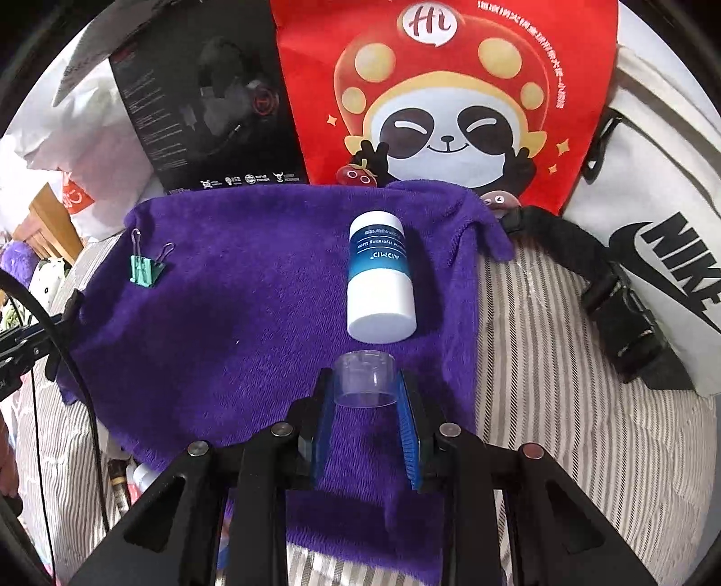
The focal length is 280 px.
From the viewpoint of this photo, pixel (x=602, y=274) is 14.2 centimeters away.
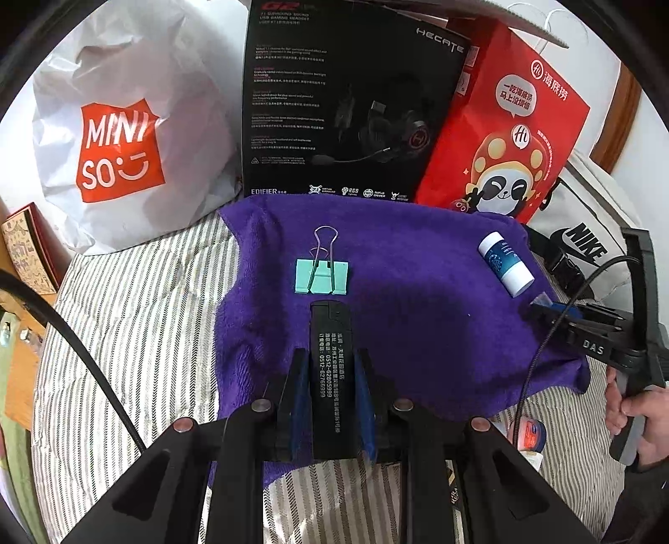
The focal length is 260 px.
From the viewpoint of this photo, pixel (x=276, y=415) is 7.3 centimeters away.
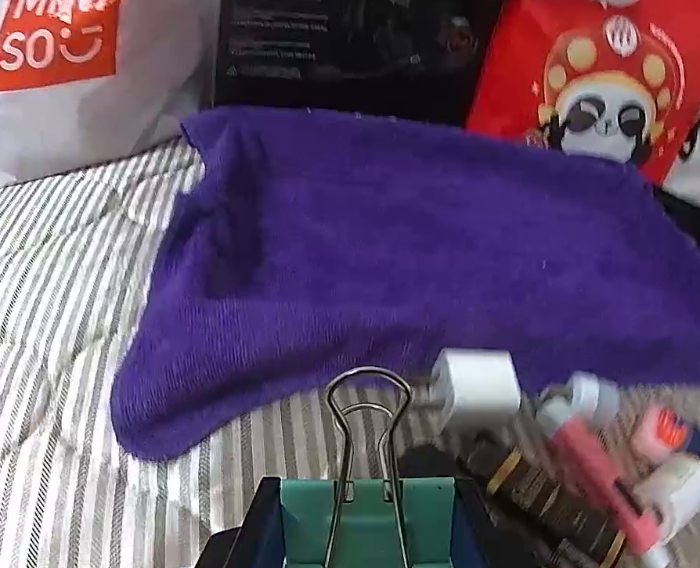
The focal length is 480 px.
From the viewpoint of this photo, pixel (x=314, y=80) is 35.0 centimeters away.
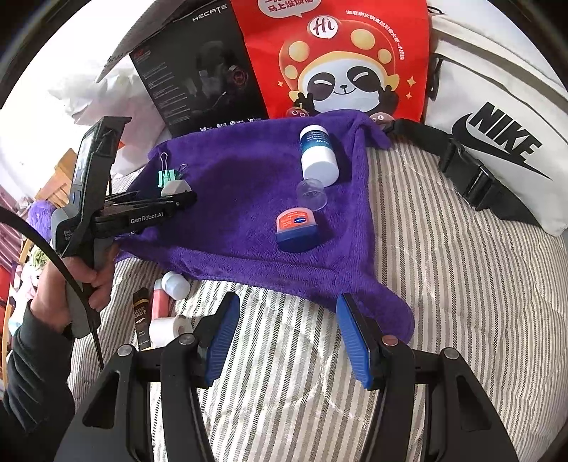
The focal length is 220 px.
From the viewpoint of this photo, pixel (x=223, y=61) is 22.2 centimeters away.
